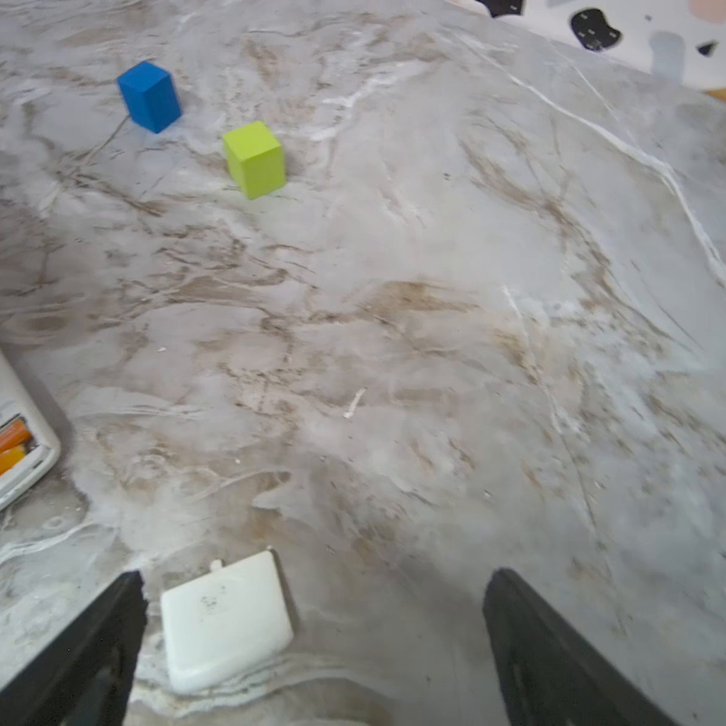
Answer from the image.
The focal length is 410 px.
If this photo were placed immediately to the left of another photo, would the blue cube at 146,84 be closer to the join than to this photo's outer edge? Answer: No
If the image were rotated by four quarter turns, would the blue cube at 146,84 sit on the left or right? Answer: Left
